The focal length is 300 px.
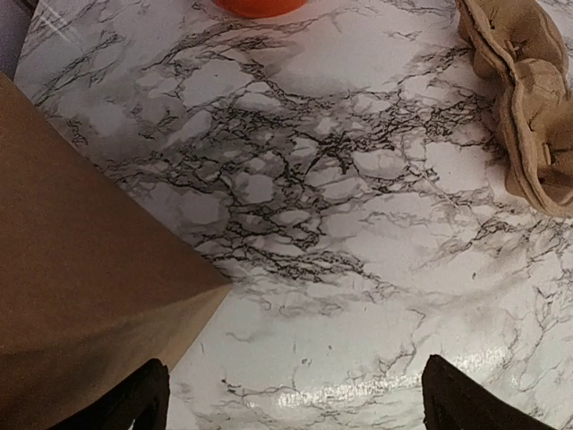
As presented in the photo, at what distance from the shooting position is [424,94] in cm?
21.7

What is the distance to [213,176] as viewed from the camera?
215mm

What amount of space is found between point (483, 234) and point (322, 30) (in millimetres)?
215

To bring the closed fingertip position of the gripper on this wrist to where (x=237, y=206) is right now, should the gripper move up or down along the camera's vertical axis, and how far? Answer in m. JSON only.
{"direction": "up", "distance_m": 0.063}

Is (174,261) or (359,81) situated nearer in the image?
(174,261)

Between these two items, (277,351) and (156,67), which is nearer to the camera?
(277,351)

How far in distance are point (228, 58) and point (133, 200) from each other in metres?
0.138

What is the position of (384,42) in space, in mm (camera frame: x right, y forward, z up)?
(80, 222, 154)

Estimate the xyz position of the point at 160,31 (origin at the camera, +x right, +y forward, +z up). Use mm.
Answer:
(-123, 228, 178)

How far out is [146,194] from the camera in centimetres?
21.6

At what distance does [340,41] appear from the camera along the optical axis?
22.2 centimetres

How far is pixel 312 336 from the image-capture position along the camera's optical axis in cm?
20.5

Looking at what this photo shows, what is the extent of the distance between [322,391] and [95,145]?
274 mm

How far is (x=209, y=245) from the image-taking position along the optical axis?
21.2 cm

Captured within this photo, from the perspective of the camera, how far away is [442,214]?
209 mm

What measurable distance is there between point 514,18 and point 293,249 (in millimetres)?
301

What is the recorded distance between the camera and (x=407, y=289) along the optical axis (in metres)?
0.206

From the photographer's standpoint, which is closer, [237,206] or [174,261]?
[174,261]

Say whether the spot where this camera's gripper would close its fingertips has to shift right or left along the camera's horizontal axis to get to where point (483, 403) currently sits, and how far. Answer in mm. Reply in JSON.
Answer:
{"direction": "right", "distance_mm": 49}

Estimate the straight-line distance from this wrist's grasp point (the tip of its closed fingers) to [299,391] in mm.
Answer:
132

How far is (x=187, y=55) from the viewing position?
225 mm

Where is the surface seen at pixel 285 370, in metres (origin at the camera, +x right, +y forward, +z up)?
(-0.005, 0.203, -0.109)

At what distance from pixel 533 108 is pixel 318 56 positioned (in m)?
0.182

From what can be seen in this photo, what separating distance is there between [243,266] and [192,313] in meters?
0.062

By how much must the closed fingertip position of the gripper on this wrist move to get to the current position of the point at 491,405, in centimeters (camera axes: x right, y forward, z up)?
(5.0, -3.7, 0.6)
